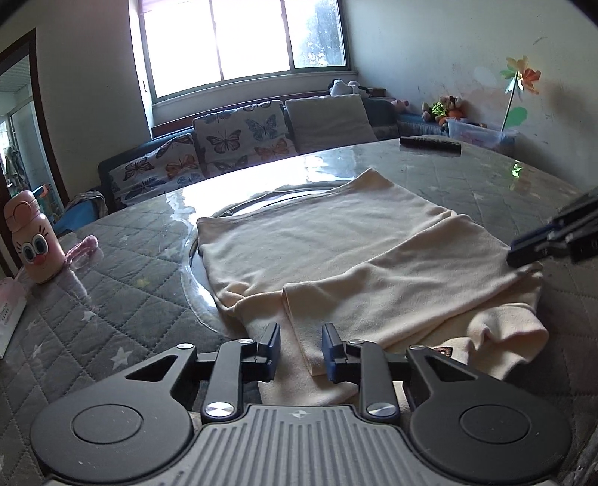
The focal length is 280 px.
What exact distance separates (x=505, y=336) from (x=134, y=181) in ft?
6.12

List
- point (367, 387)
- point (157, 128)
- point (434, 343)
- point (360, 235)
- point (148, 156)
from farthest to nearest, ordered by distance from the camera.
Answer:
point (157, 128)
point (148, 156)
point (360, 235)
point (434, 343)
point (367, 387)

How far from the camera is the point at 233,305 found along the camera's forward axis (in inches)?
8.24

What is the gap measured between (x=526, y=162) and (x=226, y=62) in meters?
2.66

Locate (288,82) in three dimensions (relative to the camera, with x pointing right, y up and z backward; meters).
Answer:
(-0.128, 1.782, -2.328)

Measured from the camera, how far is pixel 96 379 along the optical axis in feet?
0.57

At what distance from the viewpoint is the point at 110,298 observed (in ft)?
0.86

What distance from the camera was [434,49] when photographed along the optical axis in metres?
1.49

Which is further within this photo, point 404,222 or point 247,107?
point 247,107

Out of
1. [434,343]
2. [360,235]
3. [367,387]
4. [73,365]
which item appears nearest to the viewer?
[367,387]

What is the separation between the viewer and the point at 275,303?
0.663ft

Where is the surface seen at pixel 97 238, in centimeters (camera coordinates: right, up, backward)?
(-38.4, 4.6, -41.8)

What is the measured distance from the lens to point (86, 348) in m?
0.20

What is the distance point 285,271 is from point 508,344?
20.3cm

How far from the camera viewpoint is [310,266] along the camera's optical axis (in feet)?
0.88

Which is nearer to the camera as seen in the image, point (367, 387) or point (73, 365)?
point (367, 387)

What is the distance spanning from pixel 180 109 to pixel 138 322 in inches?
99.24

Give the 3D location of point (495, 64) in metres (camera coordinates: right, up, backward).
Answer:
(1.256, 1.289, -1.107)

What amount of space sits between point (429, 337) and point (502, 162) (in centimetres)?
59.7

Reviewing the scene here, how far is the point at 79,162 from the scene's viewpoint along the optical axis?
143.4 centimetres

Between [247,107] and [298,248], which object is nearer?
[298,248]

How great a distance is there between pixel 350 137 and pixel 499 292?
1.91 metres

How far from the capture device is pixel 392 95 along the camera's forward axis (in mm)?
2185
